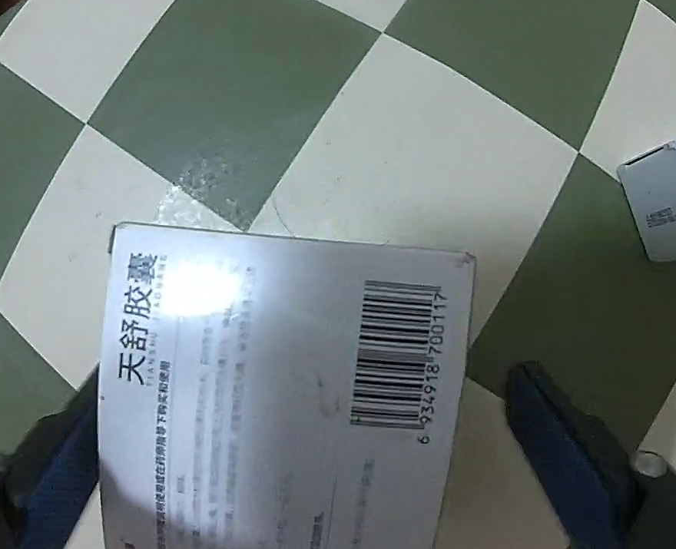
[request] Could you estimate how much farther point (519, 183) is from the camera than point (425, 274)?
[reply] It's 6.9 centimeters farther away.
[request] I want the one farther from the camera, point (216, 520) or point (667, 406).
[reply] Looks like point (667, 406).
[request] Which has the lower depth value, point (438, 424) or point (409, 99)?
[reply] Point (438, 424) sits closer.
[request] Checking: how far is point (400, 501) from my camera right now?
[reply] About 7.1 centimeters from the camera.
